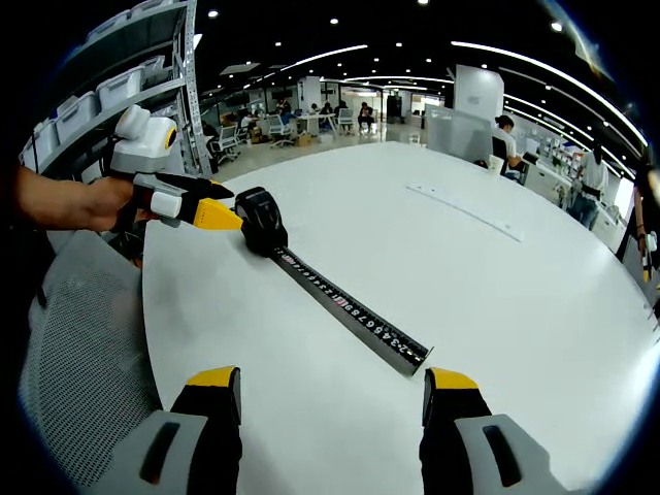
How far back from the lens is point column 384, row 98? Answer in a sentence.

The range from the camera to point column 384, row 98 is 442.9 cm.

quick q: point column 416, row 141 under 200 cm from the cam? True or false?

False

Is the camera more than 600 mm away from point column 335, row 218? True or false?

False

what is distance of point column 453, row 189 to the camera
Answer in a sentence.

The distance from the camera to point column 453, row 189 is 48.7 cm.

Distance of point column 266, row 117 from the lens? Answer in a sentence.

The camera is separated from point column 266, row 117 by 414.8 cm.

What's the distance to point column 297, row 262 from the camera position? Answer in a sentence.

From the viewpoint of this photo, point column 297, row 262 is 27.6 cm away.

